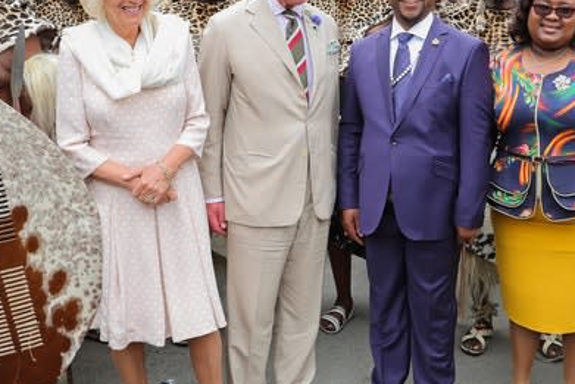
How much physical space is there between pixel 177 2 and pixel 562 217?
3.48 metres

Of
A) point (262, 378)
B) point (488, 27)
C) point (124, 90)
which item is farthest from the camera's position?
point (488, 27)

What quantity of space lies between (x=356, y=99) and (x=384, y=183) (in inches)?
15.0

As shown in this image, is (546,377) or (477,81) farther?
(546,377)

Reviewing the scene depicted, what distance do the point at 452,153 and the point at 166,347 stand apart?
214cm

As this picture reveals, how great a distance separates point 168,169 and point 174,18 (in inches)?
24.4

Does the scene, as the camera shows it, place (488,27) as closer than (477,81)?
No

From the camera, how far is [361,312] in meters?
4.70

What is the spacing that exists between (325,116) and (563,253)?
1.14 meters

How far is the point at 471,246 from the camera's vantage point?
4090mm

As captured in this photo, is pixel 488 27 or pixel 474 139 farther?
pixel 488 27

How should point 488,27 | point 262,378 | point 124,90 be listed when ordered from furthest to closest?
point 488,27 → point 262,378 → point 124,90

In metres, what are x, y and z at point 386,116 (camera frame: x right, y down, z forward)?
(0.40, -0.30, 2.97)

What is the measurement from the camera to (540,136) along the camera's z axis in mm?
2915

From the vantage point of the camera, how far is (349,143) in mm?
3163

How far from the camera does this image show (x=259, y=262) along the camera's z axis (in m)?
3.12

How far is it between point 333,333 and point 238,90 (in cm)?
192

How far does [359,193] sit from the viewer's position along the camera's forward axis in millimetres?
3132

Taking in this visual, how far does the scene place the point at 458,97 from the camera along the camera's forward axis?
2905 millimetres

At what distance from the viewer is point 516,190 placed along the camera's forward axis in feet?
9.83

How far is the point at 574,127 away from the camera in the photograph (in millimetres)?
2848

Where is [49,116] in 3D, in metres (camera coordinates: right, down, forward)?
(-0.98, -0.31, 3.14)

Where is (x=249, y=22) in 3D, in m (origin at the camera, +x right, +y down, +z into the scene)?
(-0.15, -0.68, 3.00)
